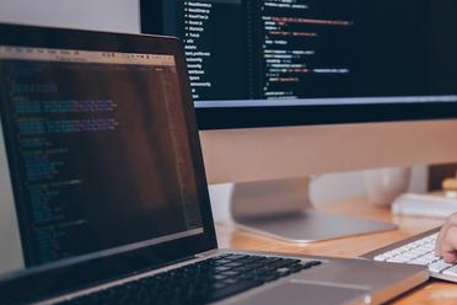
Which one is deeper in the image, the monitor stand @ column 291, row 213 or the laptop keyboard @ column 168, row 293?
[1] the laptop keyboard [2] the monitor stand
[2] the monitor stand
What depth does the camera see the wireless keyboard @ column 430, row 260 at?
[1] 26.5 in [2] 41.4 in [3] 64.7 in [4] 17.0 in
[2] 41.4 in
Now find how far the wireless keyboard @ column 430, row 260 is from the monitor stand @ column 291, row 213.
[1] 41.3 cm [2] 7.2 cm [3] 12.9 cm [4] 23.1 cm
[1] 41.3 cm
